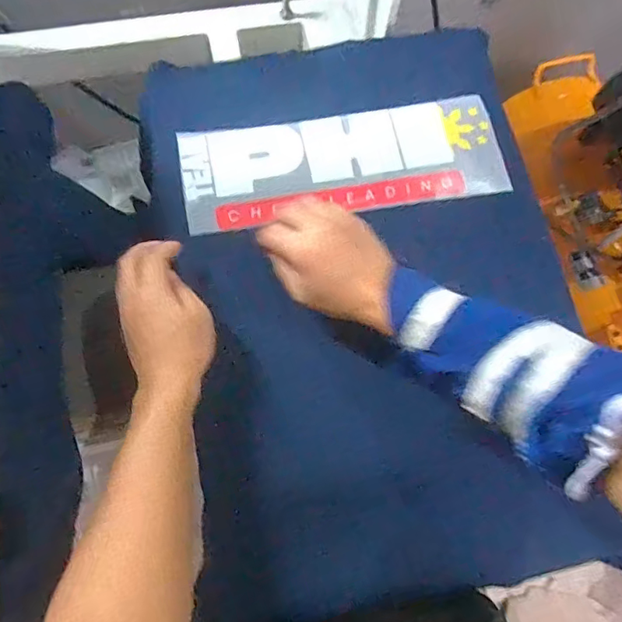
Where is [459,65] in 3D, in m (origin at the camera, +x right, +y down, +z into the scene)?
(0.184, -0.303, 0.662)

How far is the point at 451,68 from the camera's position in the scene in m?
0.664

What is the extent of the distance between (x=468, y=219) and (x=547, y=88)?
74.3cm

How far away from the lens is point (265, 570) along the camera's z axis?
0.449 m

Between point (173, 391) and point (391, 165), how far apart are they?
1.118 ft

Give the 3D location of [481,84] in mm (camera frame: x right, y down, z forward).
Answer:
(213, -282, 668)

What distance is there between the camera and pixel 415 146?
579 mm

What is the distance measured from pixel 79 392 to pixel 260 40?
22.37 inches

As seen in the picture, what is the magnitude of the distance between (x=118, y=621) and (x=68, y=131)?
103.2 centimetres

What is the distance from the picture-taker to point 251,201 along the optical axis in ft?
1.810

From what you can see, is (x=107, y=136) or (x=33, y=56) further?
(x=107, y=136)

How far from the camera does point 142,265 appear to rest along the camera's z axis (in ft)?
1.481

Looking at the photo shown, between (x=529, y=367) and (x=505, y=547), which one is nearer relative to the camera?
(x=529, y=367)

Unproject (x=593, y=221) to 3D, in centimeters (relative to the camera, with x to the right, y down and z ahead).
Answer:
(50.6, -15.8, 95.0)

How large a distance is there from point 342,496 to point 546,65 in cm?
102.3

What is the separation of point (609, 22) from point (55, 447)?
159.7 centimetres

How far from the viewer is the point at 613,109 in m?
0.877

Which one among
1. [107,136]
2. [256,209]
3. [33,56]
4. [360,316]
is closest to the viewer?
[360,316]

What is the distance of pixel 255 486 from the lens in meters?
0.470

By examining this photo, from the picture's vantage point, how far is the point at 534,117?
3.720 ft

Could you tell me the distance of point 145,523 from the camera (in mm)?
334

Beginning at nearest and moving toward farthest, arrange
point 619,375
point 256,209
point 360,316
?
point 619,375 → point 360,316 → point 256,209

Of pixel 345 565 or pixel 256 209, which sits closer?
pixel 345 565
